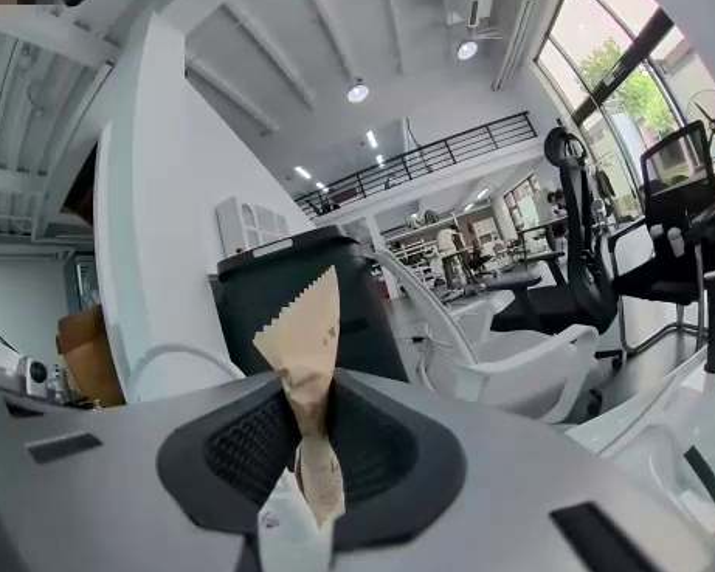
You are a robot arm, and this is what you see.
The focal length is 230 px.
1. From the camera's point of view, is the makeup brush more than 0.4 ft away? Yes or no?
I can't answer that: there isn't a makeup brush in the photo.
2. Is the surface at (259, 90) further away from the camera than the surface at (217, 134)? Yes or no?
yes
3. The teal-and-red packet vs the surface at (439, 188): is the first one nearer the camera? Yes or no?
I don't see any teal-and-red packet in this image.
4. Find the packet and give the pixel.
(306, 332)
